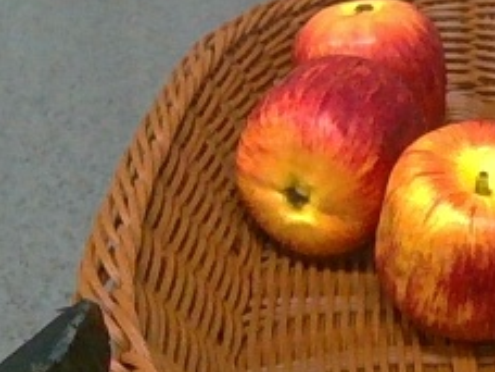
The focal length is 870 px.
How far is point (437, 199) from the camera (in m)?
0.266
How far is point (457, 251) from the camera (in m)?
0.263
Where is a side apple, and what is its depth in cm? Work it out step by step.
Location: (324, 135)
Edge pixels: (278, 243), (366, 59)
Span in the image = sqrt((366 - 278)^2 + (243 - 59)^2) = 204 px
True span ≈ 7.5 cm
Depth = focal length * true span / span in the image = 870 * 7.5 / 204 = 32.0 cm
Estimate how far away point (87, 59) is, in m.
0.506
